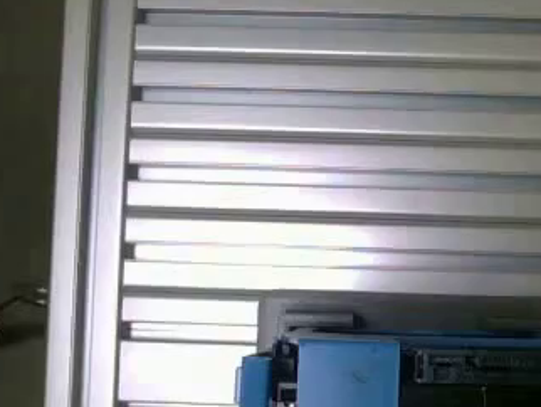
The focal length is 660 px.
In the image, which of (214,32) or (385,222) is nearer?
(385,222)

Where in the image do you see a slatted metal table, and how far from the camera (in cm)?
(454, 96), 32.7 cm

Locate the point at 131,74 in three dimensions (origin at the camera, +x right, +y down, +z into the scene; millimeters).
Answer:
(-70, -65, 355)

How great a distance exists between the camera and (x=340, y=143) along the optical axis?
1.088 feet

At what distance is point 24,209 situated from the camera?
121.0 cm

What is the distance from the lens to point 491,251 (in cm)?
31.3

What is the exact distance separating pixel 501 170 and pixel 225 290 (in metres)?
0.148

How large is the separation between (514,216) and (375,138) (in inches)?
3.10

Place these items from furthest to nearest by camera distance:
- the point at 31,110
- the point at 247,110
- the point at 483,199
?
1. the point at 31,110
2. the point at 247,110
3. the point at 483,199

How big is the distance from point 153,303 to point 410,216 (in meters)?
0.135

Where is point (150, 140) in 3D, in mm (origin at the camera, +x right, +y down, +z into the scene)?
(-60, -31, 347)

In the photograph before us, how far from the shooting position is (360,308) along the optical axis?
318mm

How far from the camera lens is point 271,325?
31.8 centimetres

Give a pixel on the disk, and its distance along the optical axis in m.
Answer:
[462, 379], 0.163 m

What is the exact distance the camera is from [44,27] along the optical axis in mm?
1251

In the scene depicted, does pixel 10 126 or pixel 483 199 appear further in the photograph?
pixel 10 126

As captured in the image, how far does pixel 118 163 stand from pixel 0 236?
0.952m

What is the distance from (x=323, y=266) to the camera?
32.5 centimetres

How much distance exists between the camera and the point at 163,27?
0.355 m
